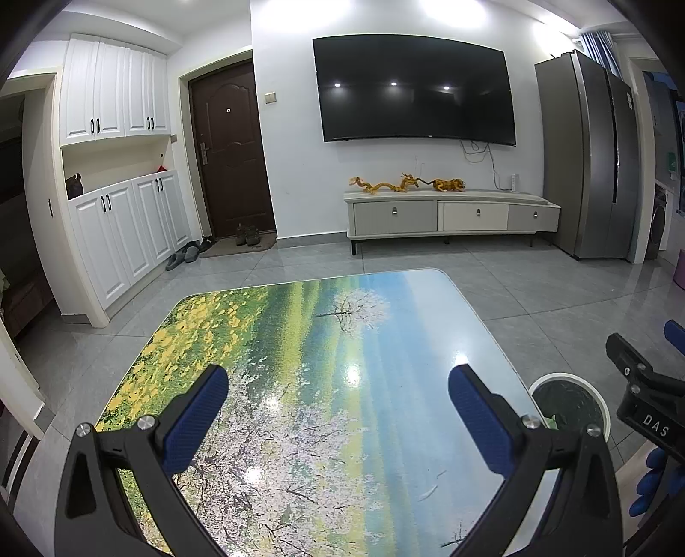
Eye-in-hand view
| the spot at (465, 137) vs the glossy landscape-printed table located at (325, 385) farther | spot at (465, 137) |
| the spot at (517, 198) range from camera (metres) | 1.6 |
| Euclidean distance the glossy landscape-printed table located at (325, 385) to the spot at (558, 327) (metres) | 1.2 |
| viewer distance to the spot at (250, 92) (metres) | 1.9 |
